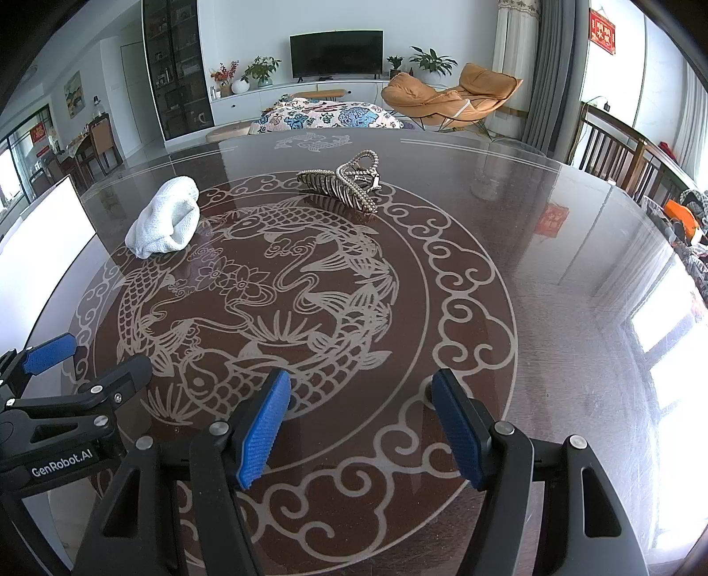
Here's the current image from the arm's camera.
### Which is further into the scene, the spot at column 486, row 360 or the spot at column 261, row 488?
The spot at column 486, row 360

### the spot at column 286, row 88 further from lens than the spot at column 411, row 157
Yes

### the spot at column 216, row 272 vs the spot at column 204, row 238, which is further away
The spot at column 204, row 238

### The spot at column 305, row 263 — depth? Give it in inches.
6.9 inches

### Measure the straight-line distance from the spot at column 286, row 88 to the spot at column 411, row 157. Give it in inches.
102.7 inches

